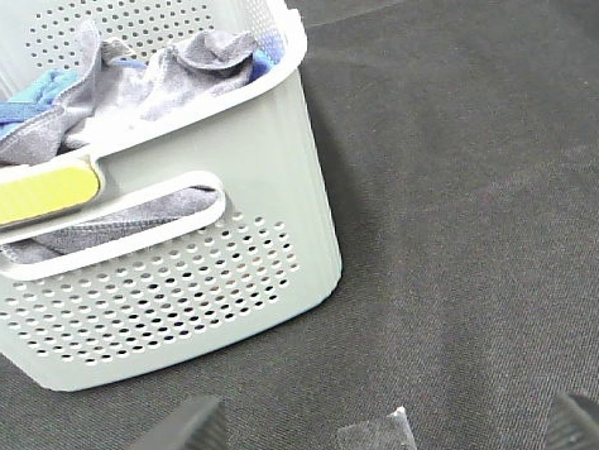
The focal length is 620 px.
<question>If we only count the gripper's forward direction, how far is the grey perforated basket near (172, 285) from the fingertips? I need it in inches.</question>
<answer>About 9.8 inches.</answer>
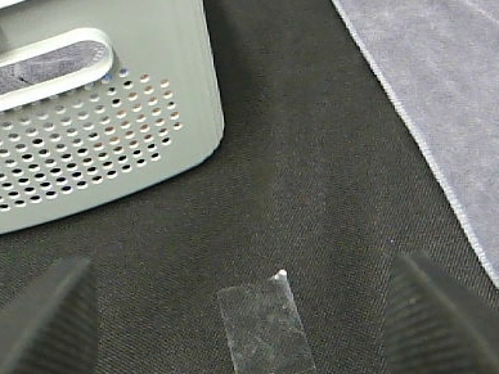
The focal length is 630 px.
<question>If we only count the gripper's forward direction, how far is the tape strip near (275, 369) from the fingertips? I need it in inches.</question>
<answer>About 7.4 inches.</answer>
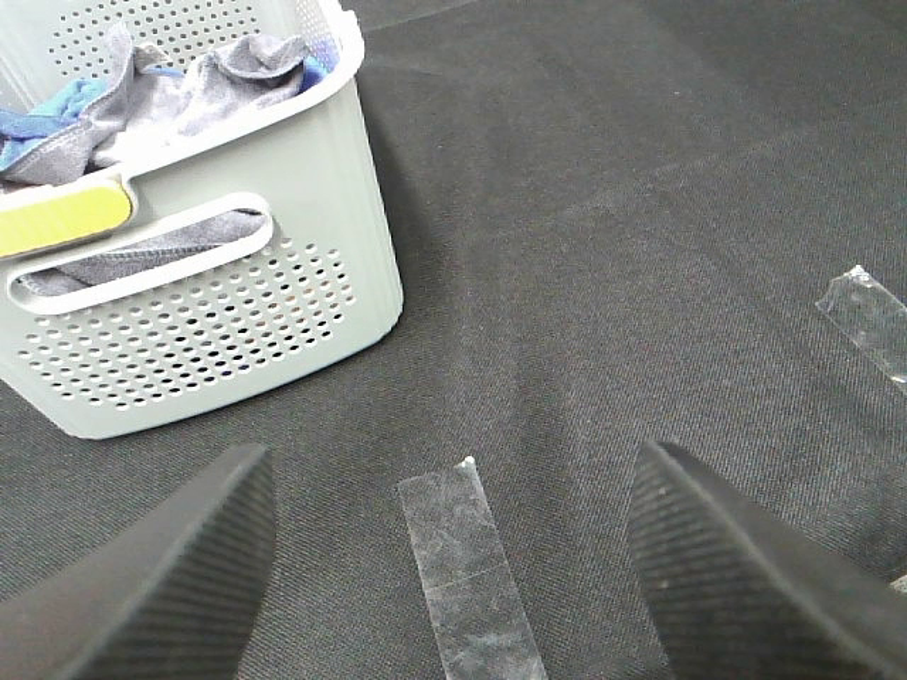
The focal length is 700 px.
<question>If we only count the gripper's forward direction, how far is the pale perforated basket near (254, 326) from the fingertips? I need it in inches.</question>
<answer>About 10.4 inches.</answer>
